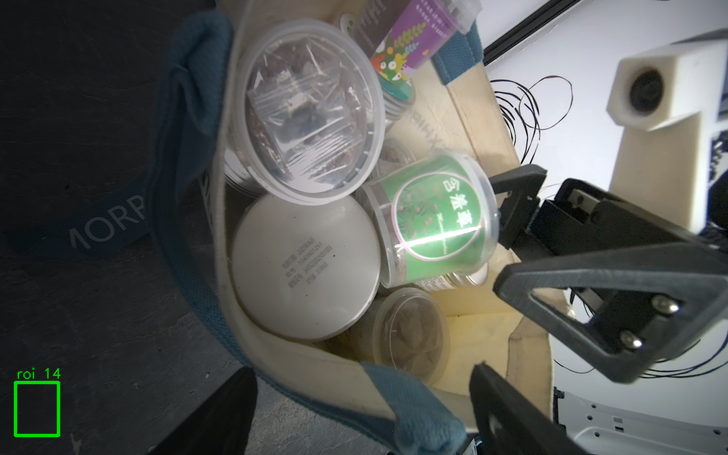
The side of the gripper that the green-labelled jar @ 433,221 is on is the right.
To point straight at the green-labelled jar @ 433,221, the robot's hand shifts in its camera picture up.
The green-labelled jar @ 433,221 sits 15.4 cm from the camera.
